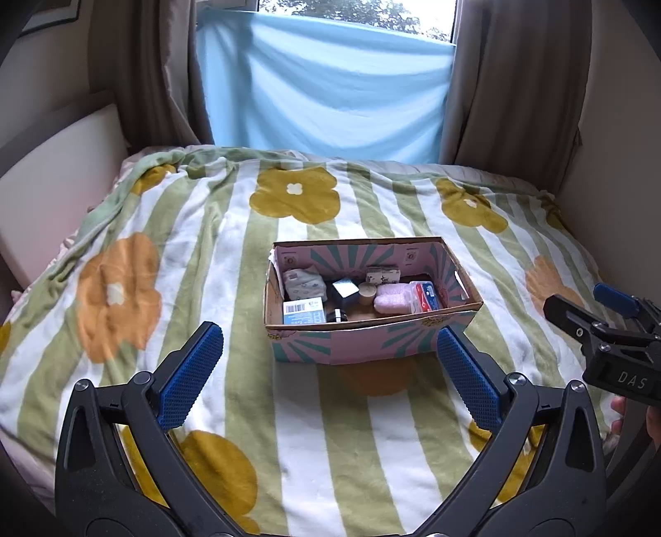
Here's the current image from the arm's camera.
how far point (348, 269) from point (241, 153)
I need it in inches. 24.4 inches.
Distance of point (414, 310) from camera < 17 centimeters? No.
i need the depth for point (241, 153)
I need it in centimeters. 80.0 centimeters.
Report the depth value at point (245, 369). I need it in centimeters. 36.8 centimeters.
